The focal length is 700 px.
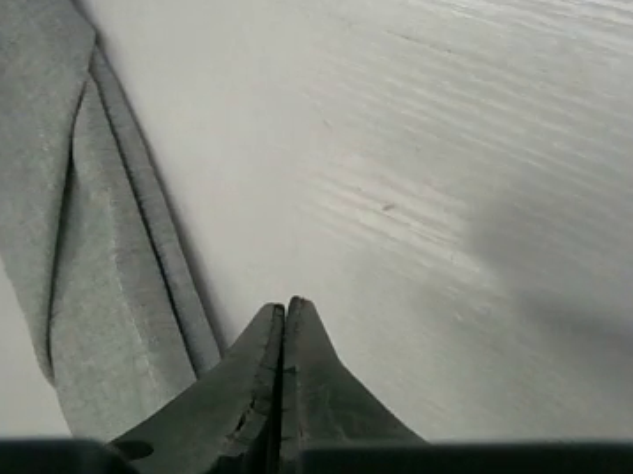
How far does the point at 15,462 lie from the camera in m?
0.034

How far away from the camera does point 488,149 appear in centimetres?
16.2

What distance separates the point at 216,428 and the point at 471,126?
106 millimetres

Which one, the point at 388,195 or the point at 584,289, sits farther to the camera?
the point at 388,195

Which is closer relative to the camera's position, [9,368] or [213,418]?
[213,418]

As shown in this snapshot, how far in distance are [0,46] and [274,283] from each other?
13.0 centimetres

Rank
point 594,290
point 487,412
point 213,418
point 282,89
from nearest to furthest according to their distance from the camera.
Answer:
point 213,418 → point 594,290 → point 487,412 → point 282,89

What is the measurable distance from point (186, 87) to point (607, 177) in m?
0.130

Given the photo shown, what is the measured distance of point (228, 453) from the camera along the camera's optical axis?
73 mm

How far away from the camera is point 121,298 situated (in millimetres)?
235

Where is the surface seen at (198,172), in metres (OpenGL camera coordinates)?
(-0.038, 0.021, -0.224)

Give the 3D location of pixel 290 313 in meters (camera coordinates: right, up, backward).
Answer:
(-0.005, -0.015, -0.138)

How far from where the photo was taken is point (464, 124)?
165mm

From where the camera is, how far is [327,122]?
0.189 m

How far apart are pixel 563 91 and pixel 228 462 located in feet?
0.375

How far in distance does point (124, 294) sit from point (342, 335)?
7.9cm

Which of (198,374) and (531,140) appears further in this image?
(198,374)

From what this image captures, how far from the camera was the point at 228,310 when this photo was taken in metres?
0.228

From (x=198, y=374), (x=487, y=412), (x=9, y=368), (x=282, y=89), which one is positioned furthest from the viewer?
(x=9, y=368)

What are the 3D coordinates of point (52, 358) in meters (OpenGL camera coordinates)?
(-0.103, -0.047, -0.272)

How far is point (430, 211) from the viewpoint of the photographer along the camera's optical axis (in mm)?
175

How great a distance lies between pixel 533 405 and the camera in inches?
6.62

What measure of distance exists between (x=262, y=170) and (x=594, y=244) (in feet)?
0.318
